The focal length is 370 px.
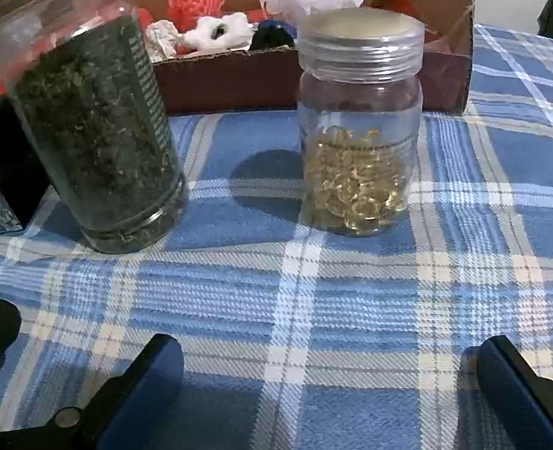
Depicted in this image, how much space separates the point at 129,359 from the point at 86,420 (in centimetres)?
5.0

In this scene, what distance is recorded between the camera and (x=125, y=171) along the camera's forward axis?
0.128 meters

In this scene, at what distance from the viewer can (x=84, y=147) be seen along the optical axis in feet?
0.375

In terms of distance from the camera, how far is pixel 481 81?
0.739ft

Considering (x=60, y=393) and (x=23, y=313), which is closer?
(x=60, y=393)

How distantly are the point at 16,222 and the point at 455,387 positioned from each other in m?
0.219

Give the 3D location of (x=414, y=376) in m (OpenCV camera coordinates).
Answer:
(0.040, 0.046, 0.098)

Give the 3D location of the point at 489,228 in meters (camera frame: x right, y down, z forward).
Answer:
(0.085, 0.001, 0.131)

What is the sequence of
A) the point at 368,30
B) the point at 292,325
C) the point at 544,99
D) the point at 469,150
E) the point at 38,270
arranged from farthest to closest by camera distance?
the point at 544,99 → the point at 469,150 → the point at 38,270 → the point at 292,325 → the point at 368,30

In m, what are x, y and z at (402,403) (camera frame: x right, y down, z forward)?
(0.035, 0.052, 0.093)

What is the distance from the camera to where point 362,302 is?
11.9 cm

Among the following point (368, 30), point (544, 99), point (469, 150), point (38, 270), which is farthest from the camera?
point (544, 99)

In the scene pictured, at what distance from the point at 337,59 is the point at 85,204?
0.105 m

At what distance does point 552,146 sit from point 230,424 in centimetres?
21.4

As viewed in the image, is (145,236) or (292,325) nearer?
(292,325)

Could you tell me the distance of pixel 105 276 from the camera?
0.140 metres

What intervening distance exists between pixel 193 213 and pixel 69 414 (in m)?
0.106

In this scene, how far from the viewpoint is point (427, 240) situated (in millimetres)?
131

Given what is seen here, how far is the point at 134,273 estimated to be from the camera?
0.139m

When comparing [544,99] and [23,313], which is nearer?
[23,313]

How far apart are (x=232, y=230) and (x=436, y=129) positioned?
0.400 feet

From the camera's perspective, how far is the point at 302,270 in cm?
13.1

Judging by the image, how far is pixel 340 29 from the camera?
9.6cm
